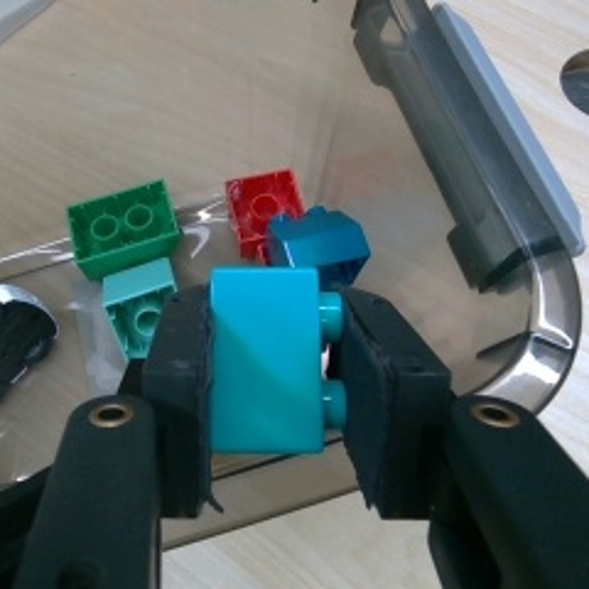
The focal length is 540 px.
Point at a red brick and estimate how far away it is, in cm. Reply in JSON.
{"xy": [266, 207], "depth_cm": 24.2}
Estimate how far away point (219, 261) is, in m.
0.26
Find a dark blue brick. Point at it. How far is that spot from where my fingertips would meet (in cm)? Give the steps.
Where the fingertips would meet: at (269, 325), depth ≈ 11.2 cm
Dark blue brick: at (320, 241), depth ≈ 20.3 cm
Ahead = object depth - fingertip depth = 20.3 - 11.2 = 9.1 cm
Right of the fingertips ≈ 2.7 cm
Down from the fingertips ≈ -2.6 cm
Total distance = sqrt(ahead^2 + right^2 + down^2) = sqrt(9.1^2 + 2.7^2 + (-2.6)^2) = 9.8 cm
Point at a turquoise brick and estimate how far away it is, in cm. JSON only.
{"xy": [266, 361], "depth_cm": 9.2}
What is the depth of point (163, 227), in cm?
24.7
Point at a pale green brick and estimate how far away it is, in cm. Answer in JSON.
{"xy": [138, 305], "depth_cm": 22.7}
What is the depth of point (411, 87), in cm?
14.7
